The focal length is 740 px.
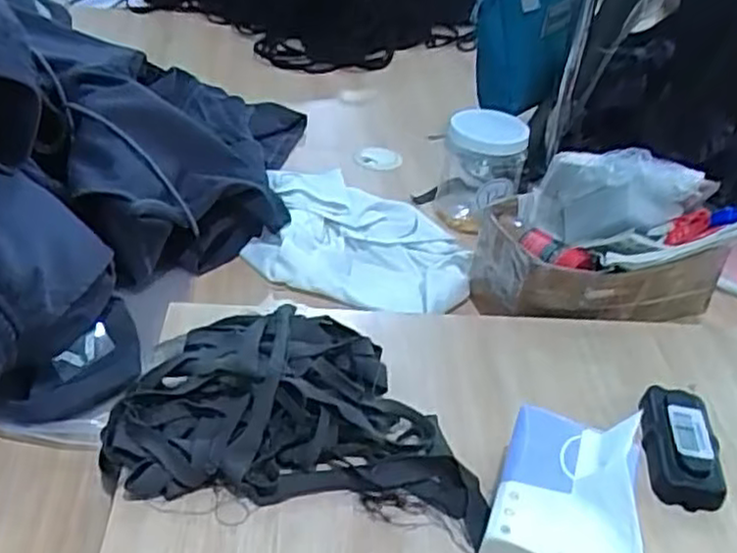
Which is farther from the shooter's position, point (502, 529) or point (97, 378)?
point (97, 378)

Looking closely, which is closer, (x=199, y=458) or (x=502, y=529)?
(x=502, y=529)

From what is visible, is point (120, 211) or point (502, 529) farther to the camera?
point (120, 211)

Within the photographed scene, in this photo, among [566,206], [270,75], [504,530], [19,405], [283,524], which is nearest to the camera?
[504,530]

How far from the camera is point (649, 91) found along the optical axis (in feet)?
3.097

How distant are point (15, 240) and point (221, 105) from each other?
1.475 feet

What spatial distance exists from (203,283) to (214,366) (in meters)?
0.230

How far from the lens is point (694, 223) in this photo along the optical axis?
0.721 meters

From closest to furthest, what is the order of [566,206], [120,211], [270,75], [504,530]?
[504,530] < [120,211] < [566,206] < [270,75]

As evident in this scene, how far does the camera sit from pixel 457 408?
623 millimetres

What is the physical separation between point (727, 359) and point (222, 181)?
0.518 meters

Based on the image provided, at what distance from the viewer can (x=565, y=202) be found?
0.747 m

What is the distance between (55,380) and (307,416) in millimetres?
235

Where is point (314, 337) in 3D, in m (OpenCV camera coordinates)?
(-0.041, 0.046, 0.556)

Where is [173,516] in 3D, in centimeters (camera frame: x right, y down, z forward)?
(-13.0, 16.0, 49.1)

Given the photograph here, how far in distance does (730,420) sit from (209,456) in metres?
0.419

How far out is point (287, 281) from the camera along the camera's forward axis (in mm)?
763

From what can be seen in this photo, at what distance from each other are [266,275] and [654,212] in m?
0.394

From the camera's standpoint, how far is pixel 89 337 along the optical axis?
634mm

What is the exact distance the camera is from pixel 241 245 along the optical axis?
78.6cm

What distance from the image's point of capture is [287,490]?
511mm

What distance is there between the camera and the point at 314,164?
1001mm

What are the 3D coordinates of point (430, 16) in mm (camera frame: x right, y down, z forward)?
(130, -542, 1536)
